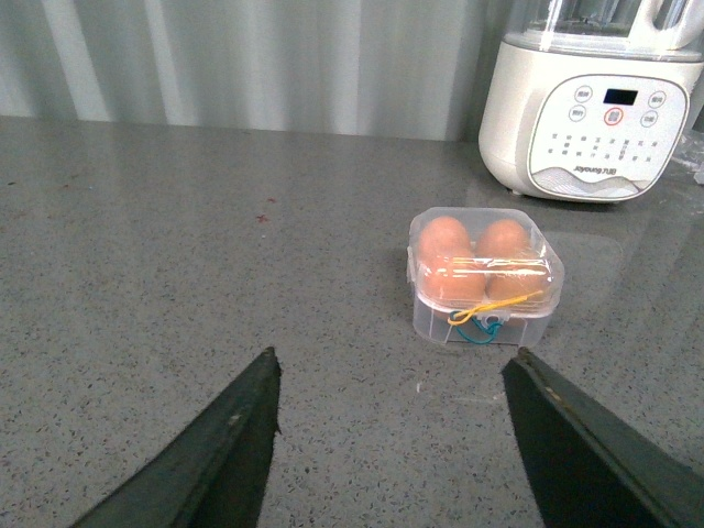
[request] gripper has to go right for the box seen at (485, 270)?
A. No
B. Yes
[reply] B
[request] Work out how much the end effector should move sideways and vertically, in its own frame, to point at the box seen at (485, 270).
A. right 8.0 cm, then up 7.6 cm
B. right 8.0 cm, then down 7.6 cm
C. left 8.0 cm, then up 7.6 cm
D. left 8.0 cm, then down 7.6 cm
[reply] B
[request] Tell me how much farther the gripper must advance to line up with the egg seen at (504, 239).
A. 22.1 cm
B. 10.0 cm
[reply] A
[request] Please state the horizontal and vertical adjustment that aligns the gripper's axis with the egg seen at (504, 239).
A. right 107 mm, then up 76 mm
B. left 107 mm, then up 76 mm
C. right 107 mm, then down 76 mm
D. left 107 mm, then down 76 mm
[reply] C
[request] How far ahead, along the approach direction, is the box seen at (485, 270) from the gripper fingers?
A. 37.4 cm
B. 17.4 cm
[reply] B
